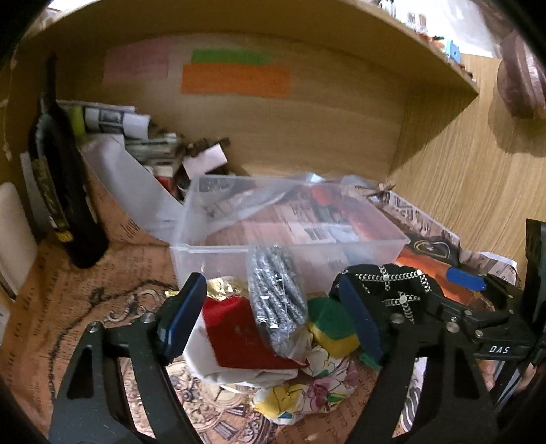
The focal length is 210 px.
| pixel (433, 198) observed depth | 36.1cm. |
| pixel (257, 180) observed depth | 29.9cm. |
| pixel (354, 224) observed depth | 34.7cm. |
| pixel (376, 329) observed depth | 6.5cm. |
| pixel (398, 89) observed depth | 37.0cm. |
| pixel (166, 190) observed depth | 29.2cm. |
